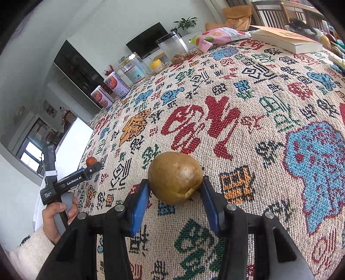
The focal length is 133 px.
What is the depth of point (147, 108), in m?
0.298
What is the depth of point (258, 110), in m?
0.136
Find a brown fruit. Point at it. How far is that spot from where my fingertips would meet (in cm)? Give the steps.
Where the fingertips would meet: pixel (175, 184), depth ≈ 12.9 cm
Brown fruit: pixel (175, 178), depth ≈ 10.2 cm
Forward = object depth − fingertip depth = 10.2 − 12.9 = -2.7 cm
Right of the fingertips ≈ 0.0 cm
Down from the fingertips ≈ -1.3 cm
Distance = √(forward² + right² + down²) = √((-2.7)² + 0.0² + (-1.3)²) = 3.0 cm
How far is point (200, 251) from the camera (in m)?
0.088
